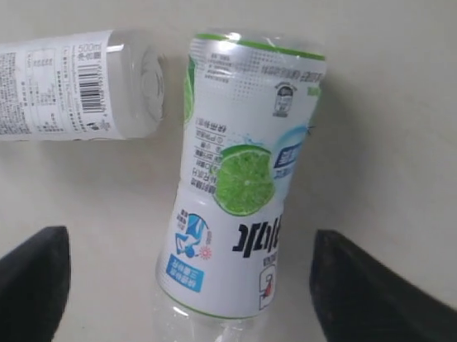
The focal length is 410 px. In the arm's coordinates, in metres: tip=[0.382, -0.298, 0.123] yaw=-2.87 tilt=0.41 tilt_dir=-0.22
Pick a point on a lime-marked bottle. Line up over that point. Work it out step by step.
Lime-marked bottle: at (246, 184)
Going straight down, the gripper lands at: (254, 188)
Offset right in the picture ≈ -0.005 m
Offset up in the picture ≈ 0.002 m
Picture right, in the arm's axes = (cos(yaw), sin(yaw)) = (cos(-2.87), sin(-2.87)) = (-0.963, -0.268)
Picture up, in the arm's axes = (-sin(yaw), cos(yaw)) = (0.268, -0.963)
Move = offset right × picture right + offset up × picture up = -0.005 × (-0.963, -0.268) + 0.002 × (0.268, -0.963) = (0.005, -0.001) m
Target = tip + move = (0.382, -0.298) + (0.005, -0.001) = (0.387, -0.299) m
Distance to move = √(0.005² + (-0.001)²) = 0.005 m
Lined up to begin with (within 0.02 m)? 0.005 < 0.02, so yes
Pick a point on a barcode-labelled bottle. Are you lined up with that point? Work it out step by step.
Barcode-labelled bottle: at (53, 85)
Going straight down, the gripper lands at: (254, 188)
Offset right in the picture ≈ -0.112 m
Offset up in the picture ≈ 0.048 m
Picture right, in the arm's axes = (cos(yaw), sin(yaw)) = (cos(-2.87), sin(-2.87)) = (-0.963, -0.268)
Picture up, in the arm's axes = (-sin(yaw), cos(yaw)) = (0.268, -0.963)
Move = offset right × picture right + offset up × picture up = -0.112 × (-0.963, -0.268) + 0.048 × (0.268, -0.963) = (0.121, -0.016) m
Target = tip + move = (0.382, -0.298) + (0.121, -0.016) = (0.503, -0.314) m
Distance to move = √(0.121² + (-0.016)²) = 0.122 m
Lined up (within 0.02 m)? 0.122 ≥ 0.02, so no
